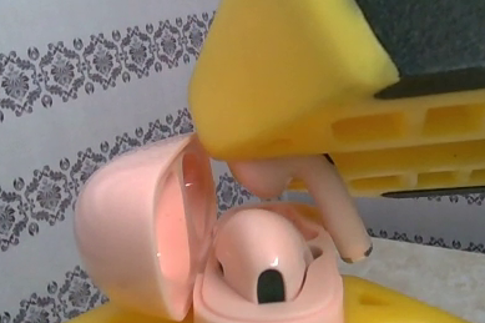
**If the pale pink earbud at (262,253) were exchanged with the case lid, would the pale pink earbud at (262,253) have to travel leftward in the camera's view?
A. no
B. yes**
B. yes

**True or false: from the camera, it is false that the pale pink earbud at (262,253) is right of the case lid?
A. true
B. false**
B. false

